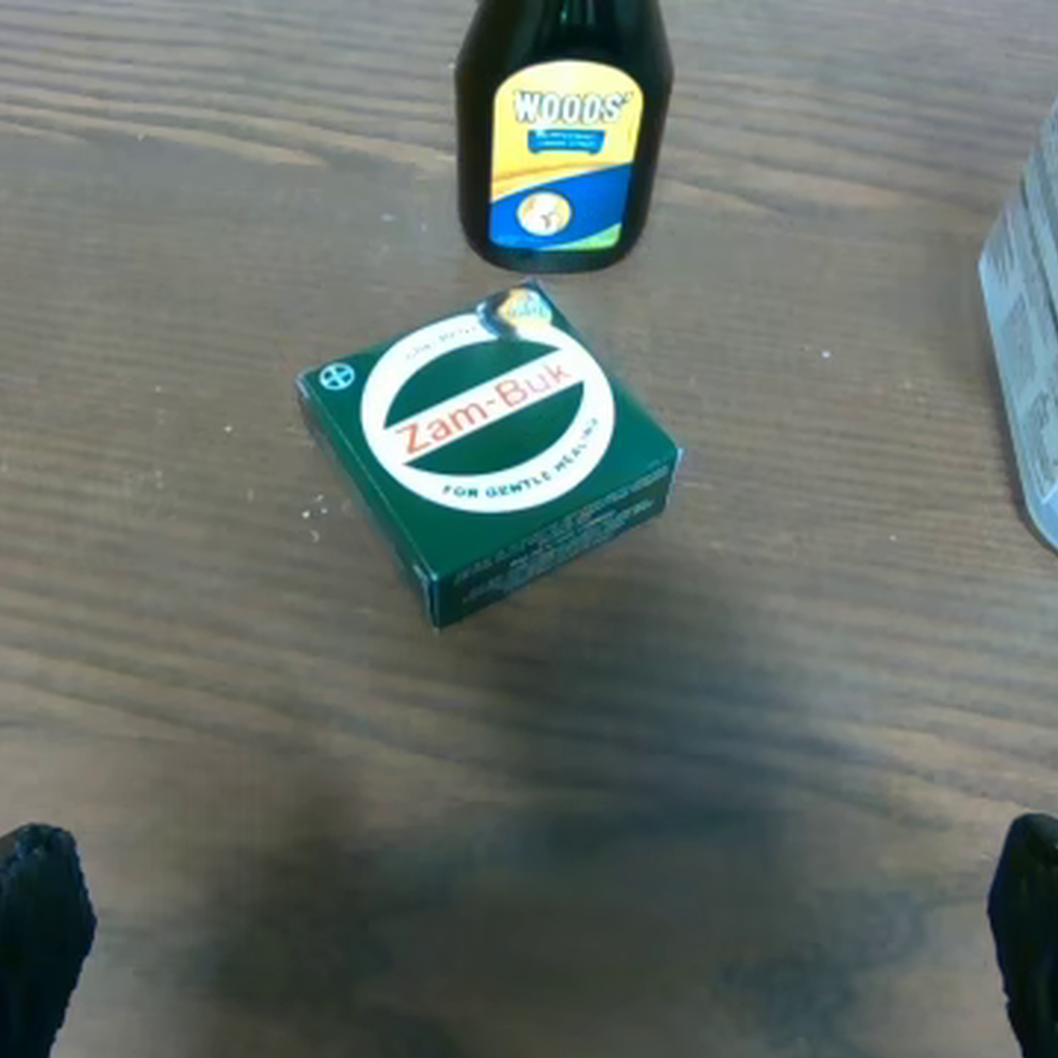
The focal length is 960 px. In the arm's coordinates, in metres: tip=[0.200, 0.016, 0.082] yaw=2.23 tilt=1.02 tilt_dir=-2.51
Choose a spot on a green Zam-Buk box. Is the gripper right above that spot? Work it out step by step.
Green Zam-Buk box: pixel (505, 455)
Going straight down, the gripper lands at: (487, 991)
Gap right in the picture ≈ 0.002 m
Gap up in the picture ≈ 0.104 m
Picture right, in the arm's axes = (cos(yaw), sin(yaw)) = (cos(2.23), sin(2.23)) = (-0.612, 0.790)
Picture up, in the arm's axes = (-sin(yaw), cos(yaw)) = (-0.790, -0.612)
Move = gap right × picture right + gap up × picture up = 0.002 × (-0.612, 0.790) + 0.104 × (-0.790, -0.612) = (-0.083, -0.062) m
New position = tip + move = (0.200, 0.016) + (-0.083, -0.062) = (0.117, -0.046) m
Distance to move = √((-0.083)² + (-0.062)²) = 0.104 m
Lined up (within 0.02 m)? 0.104 ≥ 0.02, so no
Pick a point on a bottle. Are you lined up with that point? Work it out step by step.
Bottle: pixel (564, 63)
Going straight down, the gripper lands at: (487, 991)
Gap right in the picture ≈ 0.012 m
Gap up in the picture ≈ 0.185 m
Picture right, in the arm's axes = (cos(yaw), sin(yaw)) = (cos(2.23), sin(2.23)) = (-0.612, 0.790)
Picture up, in the arm's axes = (-sin(yaw), cos(yaw)) = (-0.790, -0.612)
Move = gap right × picture right + gap up × picture up = 0.012 × (-0.612, 0.790) + 0.185 × (-0.790, -0.612) = (-0.153, -0.104) m
New position = tip + move = (0.200, 0.016) + (-0.153, -0.104) = (0.047, -0.088) m
Distance to move = √((-0.153)² + (-0.104)²) = 0.185 m
Lined up (within 0.02 m)? 0.185 ≥ 0.02, so no
